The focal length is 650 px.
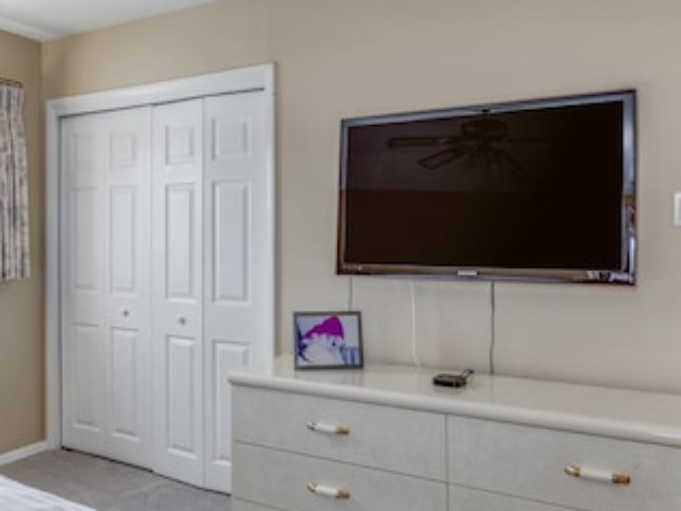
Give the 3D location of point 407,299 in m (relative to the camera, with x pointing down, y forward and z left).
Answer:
(0.18, 2.81, -0.28)

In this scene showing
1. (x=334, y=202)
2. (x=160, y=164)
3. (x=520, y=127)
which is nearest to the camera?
(x=520, y=127)

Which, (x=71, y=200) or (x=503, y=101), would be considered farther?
(x=71, y=200)

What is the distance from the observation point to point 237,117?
10.7 ft

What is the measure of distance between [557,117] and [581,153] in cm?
15

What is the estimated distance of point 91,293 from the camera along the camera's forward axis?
150 inches

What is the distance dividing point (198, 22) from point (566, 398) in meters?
2.52

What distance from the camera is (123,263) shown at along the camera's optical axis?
366 centimetres

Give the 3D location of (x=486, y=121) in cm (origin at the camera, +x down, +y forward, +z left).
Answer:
(-49, 240, -53)

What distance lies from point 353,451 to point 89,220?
229 centimetres

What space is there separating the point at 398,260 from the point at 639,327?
2.90 ft

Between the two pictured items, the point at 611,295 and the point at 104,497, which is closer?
the point at 611,295

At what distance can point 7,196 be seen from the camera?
138 inches

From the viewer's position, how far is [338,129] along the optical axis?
295 centimetres

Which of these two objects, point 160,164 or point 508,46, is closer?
point 508,46

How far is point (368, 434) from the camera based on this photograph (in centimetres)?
231

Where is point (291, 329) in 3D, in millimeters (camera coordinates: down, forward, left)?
(351, 3134, 243)

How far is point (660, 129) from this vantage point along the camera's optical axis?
2348mm

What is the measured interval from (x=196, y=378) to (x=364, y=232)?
4.47 feet

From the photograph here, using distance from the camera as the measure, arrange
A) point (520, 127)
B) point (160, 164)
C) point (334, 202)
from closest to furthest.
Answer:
1. point (520, 127)
2. point (334, 202)
3. point (160, 164)

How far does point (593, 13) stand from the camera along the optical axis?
2437 mm

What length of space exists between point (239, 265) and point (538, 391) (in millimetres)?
1601

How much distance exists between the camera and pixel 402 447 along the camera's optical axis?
225 centimetres
